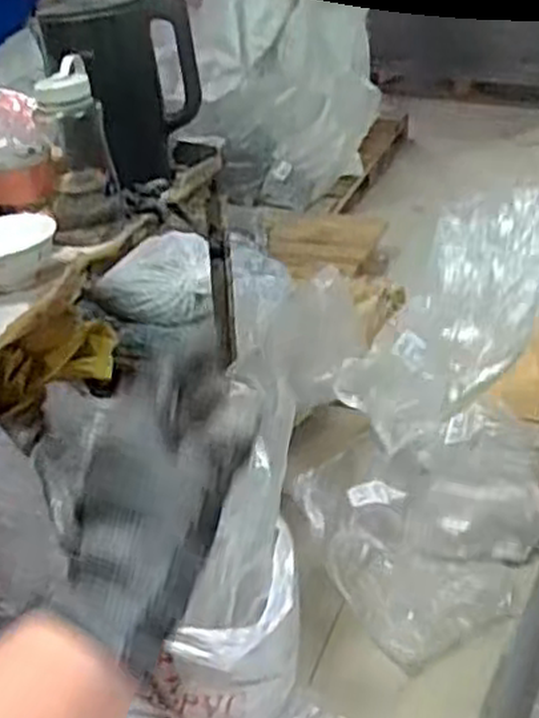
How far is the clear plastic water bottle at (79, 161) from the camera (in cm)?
110.1
